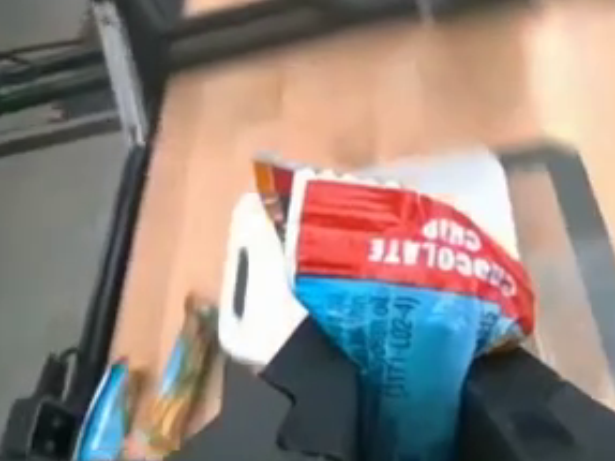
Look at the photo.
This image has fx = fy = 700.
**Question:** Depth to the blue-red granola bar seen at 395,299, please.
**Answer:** Its depth is about 78 mm.

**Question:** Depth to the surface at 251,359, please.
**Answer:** Its depth is about 456 mm.

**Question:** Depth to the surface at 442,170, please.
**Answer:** Its depth is about 491 mm.

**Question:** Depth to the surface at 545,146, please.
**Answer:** Its depth is about 566 mm.

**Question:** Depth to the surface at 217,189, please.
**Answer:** Its depth is about 657 mm.

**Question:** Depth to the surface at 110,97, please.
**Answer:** Its depth is about 793 mm.

